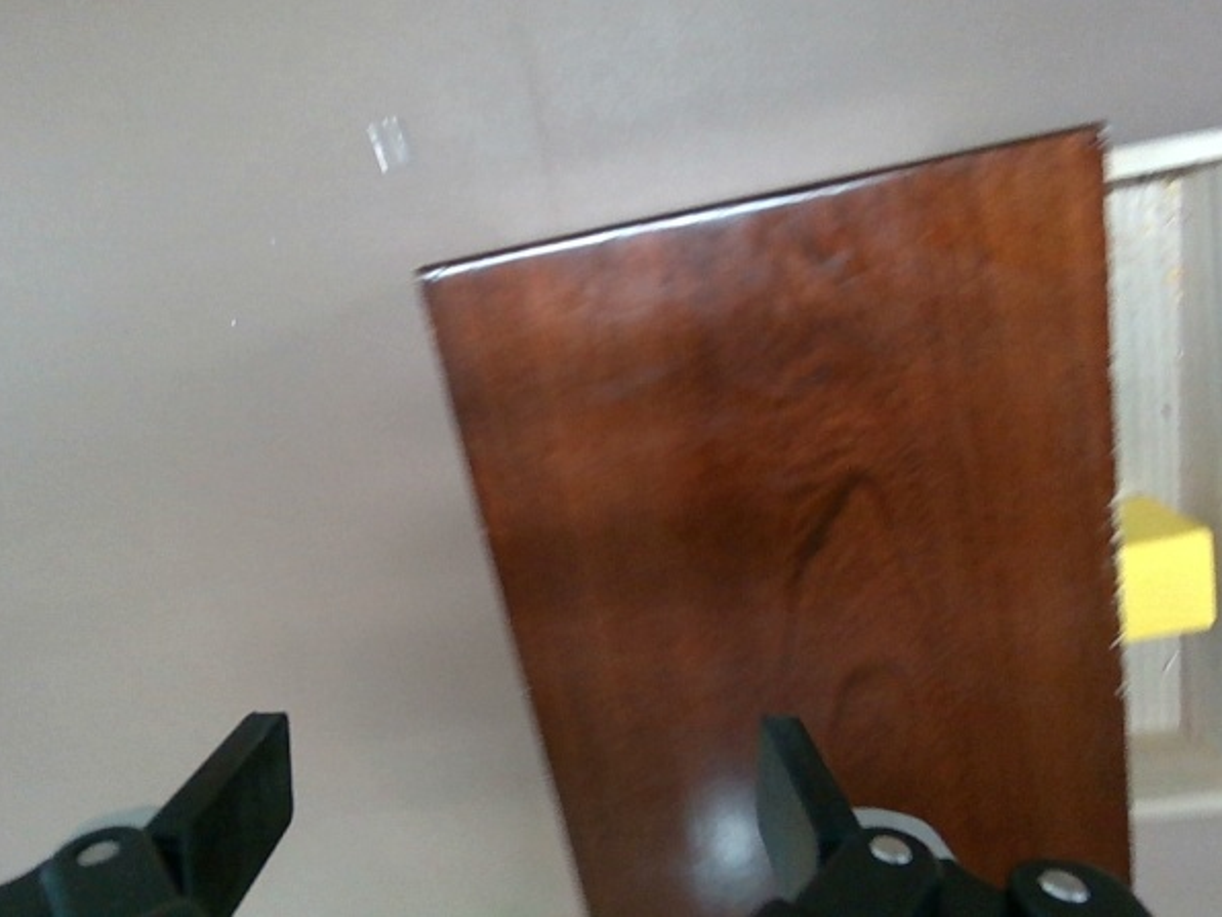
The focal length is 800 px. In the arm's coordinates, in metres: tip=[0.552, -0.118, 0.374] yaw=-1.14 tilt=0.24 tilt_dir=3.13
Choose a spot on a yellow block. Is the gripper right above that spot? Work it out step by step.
Yellow block: pixel (1165, 556)
Going straight down, the gripper lands at: (594, 459)
Offset right in the picture ≈ 0.257 m
Offset up in the picture ≈ -0.058 m
Picture right, in the arm's axes = (cos(yaw), sin(yaw)) = (cos(-1.14), sin(-1.14)) = (0.418, -0.909)
Picture up, in the arm's axes = (-sin(yaw), cos(yaw)) = (0.909, 0.418)
Move = offset right × picture right + offset up × picture up = 0.257 × (0.418, -0.909) + (-0.058) × (0.909, 0.418) = (0.055, -0.258) m
New position = tip + move = (0.552, -0.118) + (0.055, -0.258) = (0.607, -0.376) m
Distance to move = √(0.055² + (-0.258)²) = 0.264 m
Lined up (within 0.02 m)? 0.264 ≥ 0.02, so no
